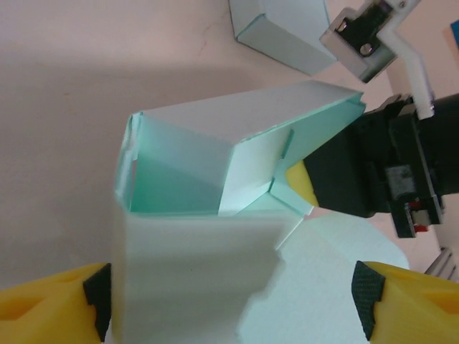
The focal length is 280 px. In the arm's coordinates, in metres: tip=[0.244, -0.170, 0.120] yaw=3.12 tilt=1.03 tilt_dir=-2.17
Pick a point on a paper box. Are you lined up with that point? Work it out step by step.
Paper box: at (284, 29)
Where the gripper would land, going straight down: (116, 276)
Error right in the picture ≈ 0.125 m
Error up in the picture ≈ 0.242 m
Picture right, in the arm's axes = (cos(yaw), sin(yaw)) = (cos(3.12), sin(3.12)) = (-1.000, 0.022)
Picture up, in the arm's axes = (-sin(yaw), cos(yaw)) = (-0.022, -1.000)
Move = error right * picture right + error up * picture up = 0.125 * (-1.000, 0.022) + 0.242 * (-0.022, -1.000) = (-0.130, -0.239) m
Goal = tip + move = (0.244, -0.170) + (-0.130, -0.239) = (0.114, -0.409) m
Distance to move = sqrt((-0.130)^2 + (-0.239)^2) = 0.272 m
Lined up (within 0.02 m)? 0.272 >= 0.02, so no
